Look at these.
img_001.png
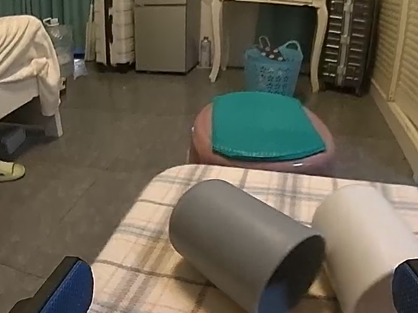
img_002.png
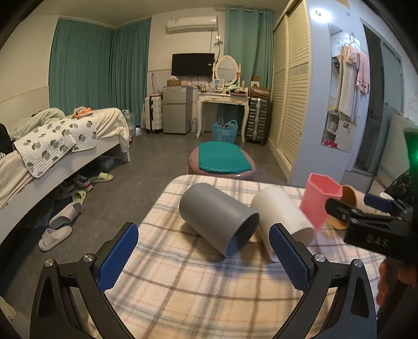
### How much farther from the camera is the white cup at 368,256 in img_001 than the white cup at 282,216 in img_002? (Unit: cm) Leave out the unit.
3.5

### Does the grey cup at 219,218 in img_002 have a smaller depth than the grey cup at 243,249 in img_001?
Yes.

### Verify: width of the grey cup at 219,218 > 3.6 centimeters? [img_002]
Yes.

